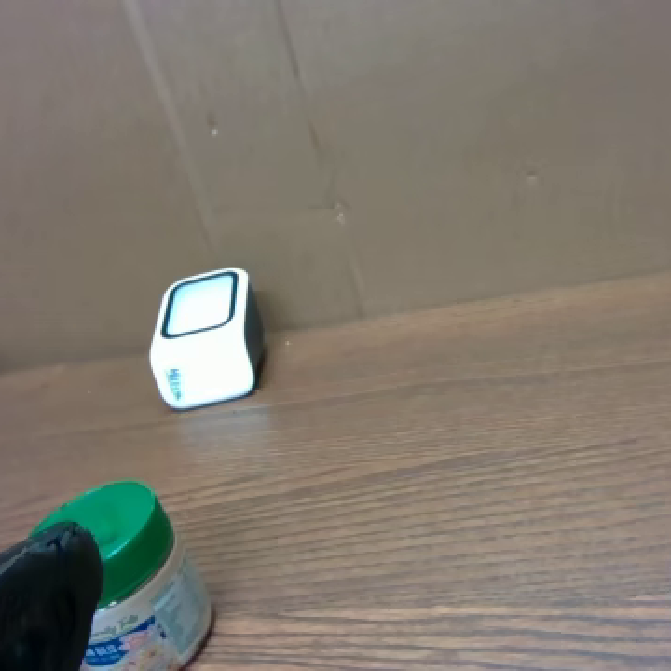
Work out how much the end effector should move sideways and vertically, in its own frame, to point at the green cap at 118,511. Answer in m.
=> left 0.134 m; down 0.130 m
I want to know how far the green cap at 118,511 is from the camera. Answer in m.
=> 0.294 m
